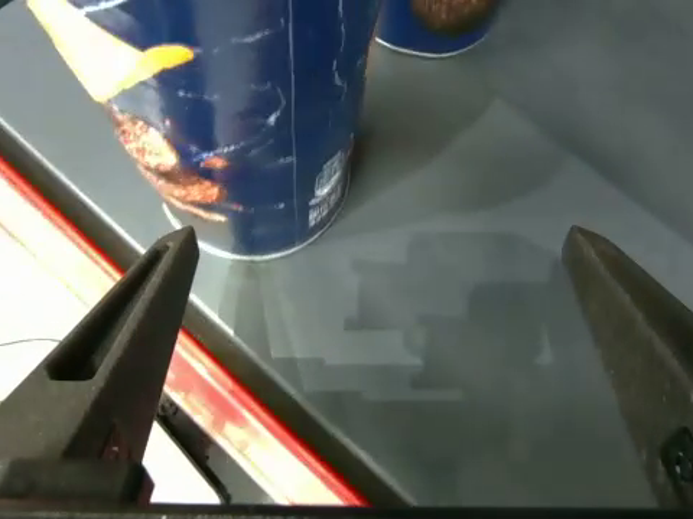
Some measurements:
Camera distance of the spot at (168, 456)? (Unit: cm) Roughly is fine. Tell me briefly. 85 cm, roughly.
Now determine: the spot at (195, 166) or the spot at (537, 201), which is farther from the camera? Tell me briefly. The spot at (537, 201) is farther.
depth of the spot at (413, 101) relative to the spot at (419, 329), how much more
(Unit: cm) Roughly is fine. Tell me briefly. Close to 3 cm.
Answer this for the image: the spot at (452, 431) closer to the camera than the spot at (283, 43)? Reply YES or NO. NO.
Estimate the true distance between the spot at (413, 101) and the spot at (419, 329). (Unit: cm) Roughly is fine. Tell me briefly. Close to 9 cm.
